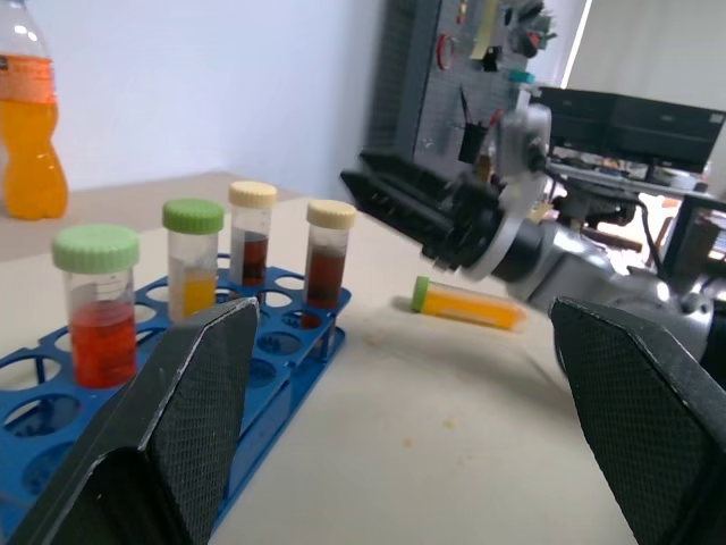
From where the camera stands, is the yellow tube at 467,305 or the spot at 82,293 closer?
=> spot at 82,293
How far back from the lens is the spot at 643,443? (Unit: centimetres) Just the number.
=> 7.0
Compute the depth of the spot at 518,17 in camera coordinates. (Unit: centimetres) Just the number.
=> 143.2
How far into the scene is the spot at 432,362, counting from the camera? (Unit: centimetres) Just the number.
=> 36.4
